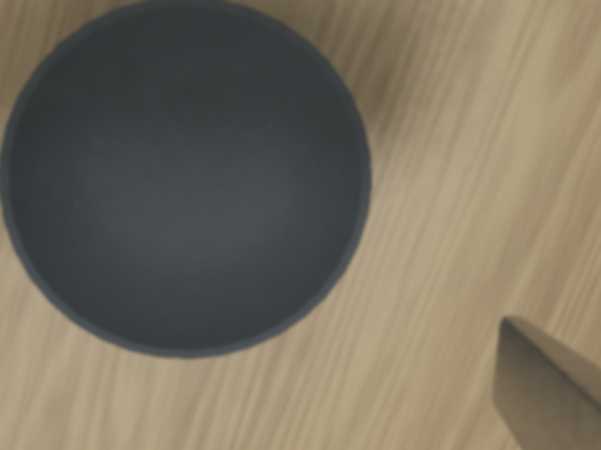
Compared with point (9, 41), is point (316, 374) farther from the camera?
yes
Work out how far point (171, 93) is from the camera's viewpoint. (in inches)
10.8 inches
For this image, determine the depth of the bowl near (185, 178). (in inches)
11.1 inches
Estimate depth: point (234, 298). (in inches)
11.3 inches
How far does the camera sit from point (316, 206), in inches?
11.1 inches
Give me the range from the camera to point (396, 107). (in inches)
11.4 inches
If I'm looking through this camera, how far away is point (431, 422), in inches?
12.6 inches
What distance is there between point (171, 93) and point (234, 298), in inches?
2.7 inches
